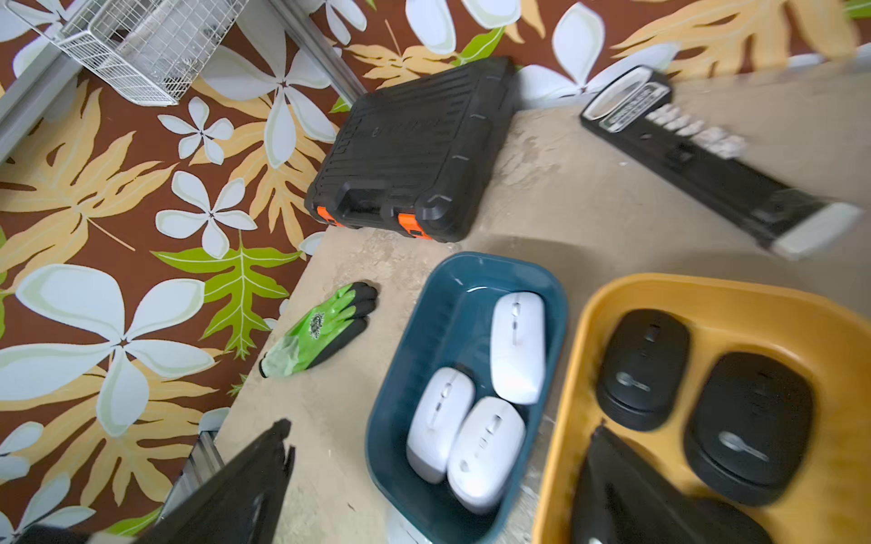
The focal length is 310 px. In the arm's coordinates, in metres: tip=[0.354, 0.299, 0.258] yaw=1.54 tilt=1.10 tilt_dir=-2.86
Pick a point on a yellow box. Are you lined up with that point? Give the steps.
Yellow box: pixel (707, 300)
Where the gripper would land, going straight down: (559, 460)
Offset right in the image ≈ 0.127 m
Offset up in the image ≈ 0.101 m
Image right, in the arm's axes = (cos(yaw), sin(yaw)) = (cos(1.54), sin(1.54)) = (0.031, 1.000)
Image up, in the arm's axes = (-sin(yaw), cos(yaw)) = (-1.000, 0.031)
Move = offset right · image right + offset up · image up = 0.127 · (0.031, 1.000) + 0.101 · (-1.000, 0.031) = (-0.097, 0.130) m
Goal = tip + move = (0.354, 0.299) + (-0.097, 0.130) = (0.257, 0.429) m
Length of the move = √((-0.097)² + 0.130²) = 0.162 m
Lined up (within 0.02 m)? 0.162 ≥ 0.02, so no
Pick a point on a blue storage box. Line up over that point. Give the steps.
Blue storage box: pixel (435, 307)
Where the gripper would land, going straight down: (559, 460)
Offset right in the image ≈ -0.123 m
Offset up in the image ≈ 0.156 m
Image right, in the arm's axes = (cos(yaw), sin(yaw)) = (cos(1.54), sin(1.54)) = (0.031, 1.000)
Image up, in the arm's axes = (-sin(yaw), cos(yaw)) = (-1.000, 0.031)
Move = offset right · image right + offset up · image up = -0.123 · (0.031, 1.000) + 0.156 · (-1.000, 0.031) = (-0.160, -0.118) m
Goal = tip + move = (0.354, 0.299) + (-0.160, -0.118) = (0.194, 0.181) m
Length of the move = √((-0.160)² + (-0.118)²) = 0.199 m
Already lined up (within 0.02 m)? 0.199 ≥ 0.02, so no
